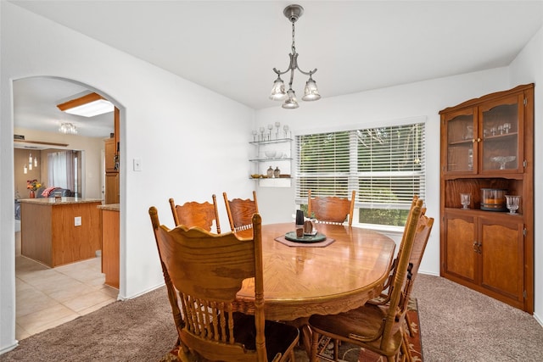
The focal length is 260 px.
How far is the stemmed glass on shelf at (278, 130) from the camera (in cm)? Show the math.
Edge pixels: (277, 121), (277, 139)
Physical size ~ 30.9 cm
Size in the image = 139 - 121 = 18 px
Depth = focal length * physical size / size in the image = 260 * 30.9 / 18 = 446.3 cm
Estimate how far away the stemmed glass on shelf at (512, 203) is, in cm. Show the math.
Edge pixels: (512, 195), (512, 214)
Physical size ~ 18.9 cm
Size in the image = 214 - 195 = 19 px
Depth = focal length * physical size / size in the image = 260 * 18.9 / 19 = 258.6 cm
